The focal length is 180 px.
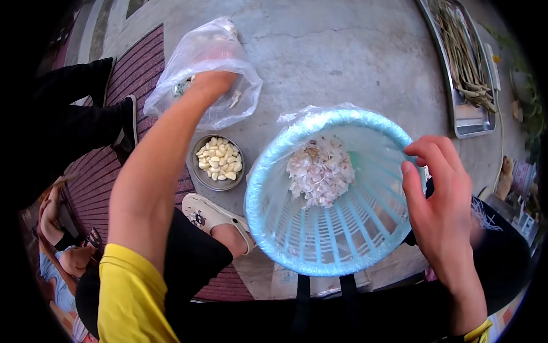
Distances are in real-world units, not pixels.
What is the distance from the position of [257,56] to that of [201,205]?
1.337ft

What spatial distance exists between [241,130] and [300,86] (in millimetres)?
176

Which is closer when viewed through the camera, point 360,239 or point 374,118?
point 374,118

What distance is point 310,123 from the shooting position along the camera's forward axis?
16.9 centimetres

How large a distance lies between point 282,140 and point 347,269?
23.1cm

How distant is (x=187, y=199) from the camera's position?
44.8 centimetres

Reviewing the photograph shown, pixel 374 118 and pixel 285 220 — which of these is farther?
pixel 285 220

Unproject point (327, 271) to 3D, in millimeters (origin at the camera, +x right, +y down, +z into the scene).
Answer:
(70, 155, 248)

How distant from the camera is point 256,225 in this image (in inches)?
8.56

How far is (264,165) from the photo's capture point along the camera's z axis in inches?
7.39

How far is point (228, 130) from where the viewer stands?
41.1cm

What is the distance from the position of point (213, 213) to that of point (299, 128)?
37.2 cm

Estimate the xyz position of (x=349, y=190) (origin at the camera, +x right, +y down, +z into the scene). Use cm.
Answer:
(14.9, 3.4, 38.3)

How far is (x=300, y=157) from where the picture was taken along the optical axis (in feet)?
1.04

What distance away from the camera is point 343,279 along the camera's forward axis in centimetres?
31.2

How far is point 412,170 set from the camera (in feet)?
0.45

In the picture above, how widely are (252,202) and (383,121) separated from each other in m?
0.18

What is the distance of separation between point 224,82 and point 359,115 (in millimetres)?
237

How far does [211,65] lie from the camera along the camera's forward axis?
0.21 metres

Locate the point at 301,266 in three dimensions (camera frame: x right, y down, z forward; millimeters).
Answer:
(27, 142, 247)
